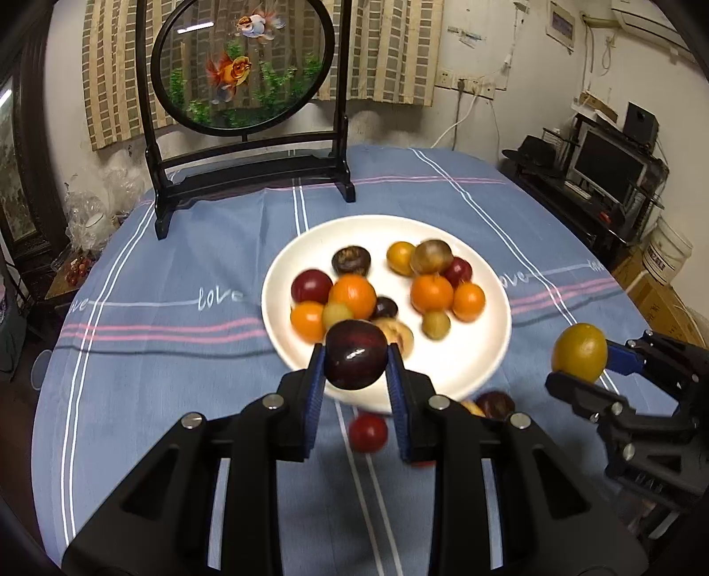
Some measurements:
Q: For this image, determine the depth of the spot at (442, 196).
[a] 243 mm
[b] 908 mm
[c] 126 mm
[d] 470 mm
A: d
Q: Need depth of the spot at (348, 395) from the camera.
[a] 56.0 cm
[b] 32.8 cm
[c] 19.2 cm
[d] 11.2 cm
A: c
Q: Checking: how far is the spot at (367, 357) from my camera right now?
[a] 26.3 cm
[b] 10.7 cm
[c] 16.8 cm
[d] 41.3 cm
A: b
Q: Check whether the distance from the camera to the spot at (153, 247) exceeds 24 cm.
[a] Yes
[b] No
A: a
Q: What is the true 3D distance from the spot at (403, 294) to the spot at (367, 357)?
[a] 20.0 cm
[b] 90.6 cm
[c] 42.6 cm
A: a
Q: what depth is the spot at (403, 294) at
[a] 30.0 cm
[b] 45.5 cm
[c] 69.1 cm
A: a
